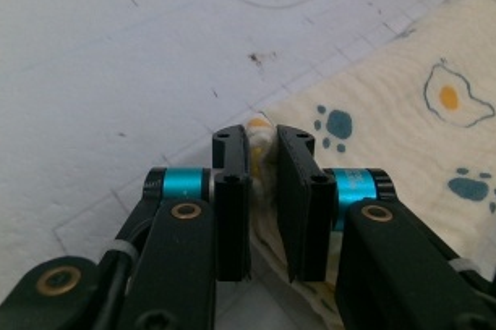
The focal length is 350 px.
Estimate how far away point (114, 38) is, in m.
0.140
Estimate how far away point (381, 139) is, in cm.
12.3
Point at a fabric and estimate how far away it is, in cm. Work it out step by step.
Position in the image: (443, 112)
Edges: (375, 52), (485, 227)
Size in pixels = √((485 - 375)² + (227 - 52)²) = 207 px
Actual size ≈ 7.7 cm
Distance from the camera = focal length · actual size / size in pixels = 350 · 7.7 / 207 = 13.0 cm
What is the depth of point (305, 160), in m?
0.083
